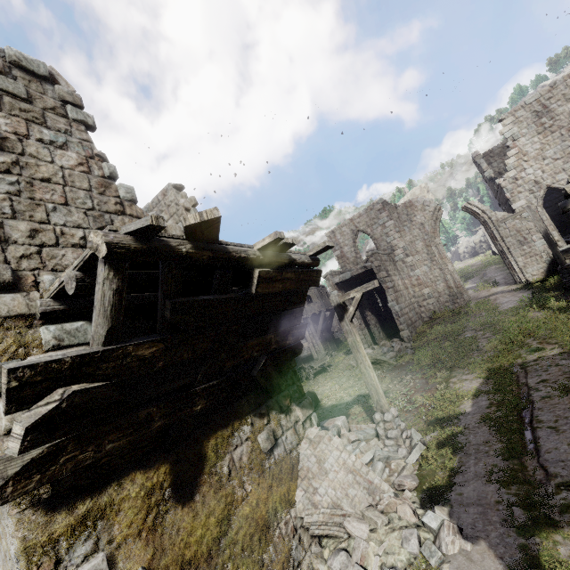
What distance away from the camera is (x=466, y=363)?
36.5ft

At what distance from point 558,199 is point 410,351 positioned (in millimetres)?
18350

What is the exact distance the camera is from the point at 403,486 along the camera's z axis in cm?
641

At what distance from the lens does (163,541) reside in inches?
155

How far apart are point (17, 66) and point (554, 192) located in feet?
102

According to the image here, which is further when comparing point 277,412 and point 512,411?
point 512,411

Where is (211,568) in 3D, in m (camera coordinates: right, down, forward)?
(-1.09, 4.23, 4.25)

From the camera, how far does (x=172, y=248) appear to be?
360 cm

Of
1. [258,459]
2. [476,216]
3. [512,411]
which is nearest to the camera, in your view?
[258,459]

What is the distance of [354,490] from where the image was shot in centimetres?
631

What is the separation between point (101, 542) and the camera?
11.3 ft

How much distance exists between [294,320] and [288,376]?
1639mm

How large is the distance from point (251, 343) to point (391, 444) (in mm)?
5117

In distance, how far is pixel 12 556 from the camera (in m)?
2.99

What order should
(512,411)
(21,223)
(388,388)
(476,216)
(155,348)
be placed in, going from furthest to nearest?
(476,216)
(388,388)
(512,411)
(21,223)
(155,348)

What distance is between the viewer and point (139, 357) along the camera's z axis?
12.0 ft

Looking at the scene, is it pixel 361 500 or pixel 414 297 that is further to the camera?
pixel 414 297

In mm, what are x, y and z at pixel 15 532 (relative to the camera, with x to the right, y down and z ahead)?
(-2847, 2612, 3012)

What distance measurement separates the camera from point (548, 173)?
18328 millimetres

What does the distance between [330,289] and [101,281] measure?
60.9 feet

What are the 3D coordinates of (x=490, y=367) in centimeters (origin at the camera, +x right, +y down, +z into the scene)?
(724, 290, 1005)

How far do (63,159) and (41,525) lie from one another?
550cm

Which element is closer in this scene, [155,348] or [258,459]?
[155,348]
